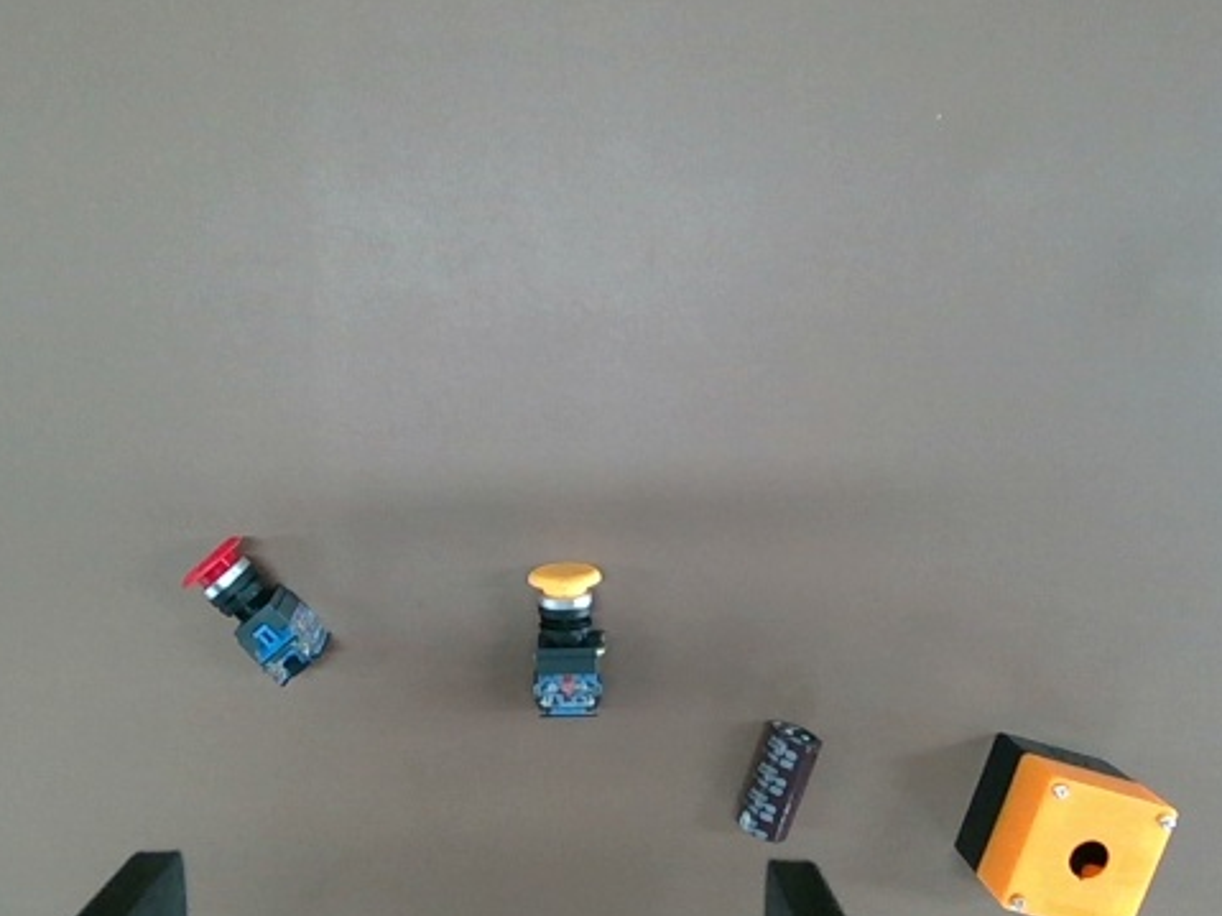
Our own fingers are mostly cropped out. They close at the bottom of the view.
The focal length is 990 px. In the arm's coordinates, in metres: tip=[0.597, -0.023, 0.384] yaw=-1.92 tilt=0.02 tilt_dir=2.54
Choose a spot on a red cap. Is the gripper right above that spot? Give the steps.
Red cap: at (223, 557)
Where the gripper would land: (527, 537)
Gap right in the picture ≈ -0.158 m
Gap up in the picture ≈ -0.004 m
Picture right, in the arm's axes = (cos(yaw), sin(yaw)) = (cos(-1.92), sin(-1.92)) = (-0.342, -0.940)
Picture up, in the arm's axes = (-sin(yaw), cos(yaw)) = (0.940, -0.342)
Move = gap right * picture right + gap up * picture up = -0.158 * (-0.342, -0.940) + (-0.004) * (0.940, -0.342) = (0.050, 0.150) m
New position = tip + move = (0.597, -0.023) + (0.050, 0.150) = (0.647, 0.127) m
Length of the move = sqrt(0.050^2 + 0.150^2) = 0.158 m
Lined up (within 0.02 m)? 0.158 >= 0.02, so no
